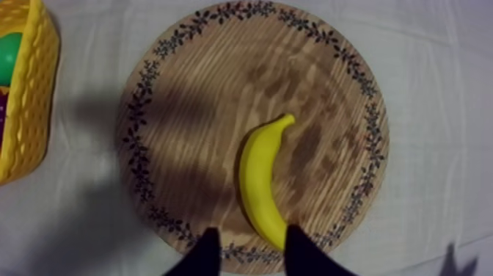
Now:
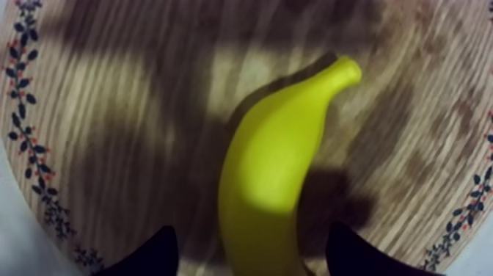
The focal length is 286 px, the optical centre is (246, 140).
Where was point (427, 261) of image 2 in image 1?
[345, 216]
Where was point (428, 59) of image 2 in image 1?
[328, 114]
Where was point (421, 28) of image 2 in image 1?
[323, 101]
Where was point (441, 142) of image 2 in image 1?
[339, 151]
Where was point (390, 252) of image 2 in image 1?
[321, 210]
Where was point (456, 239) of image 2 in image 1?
[360, 204]
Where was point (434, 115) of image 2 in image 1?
[333, 139]
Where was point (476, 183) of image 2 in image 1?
[364, 171]
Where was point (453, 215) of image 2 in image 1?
[354, 189]
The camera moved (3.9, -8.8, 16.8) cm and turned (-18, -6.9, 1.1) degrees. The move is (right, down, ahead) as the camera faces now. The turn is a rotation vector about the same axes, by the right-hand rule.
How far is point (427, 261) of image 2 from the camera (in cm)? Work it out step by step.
Match in image 1: (345, 216)
Lens distortion: too large to triangulate
Estimated depth ≈ 14.6 cm
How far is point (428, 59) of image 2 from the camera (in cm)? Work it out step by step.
Match in image 1: (328, 114)
Lens distortion: too large to triangulate
Estimated depth ≈ 11.5 cm
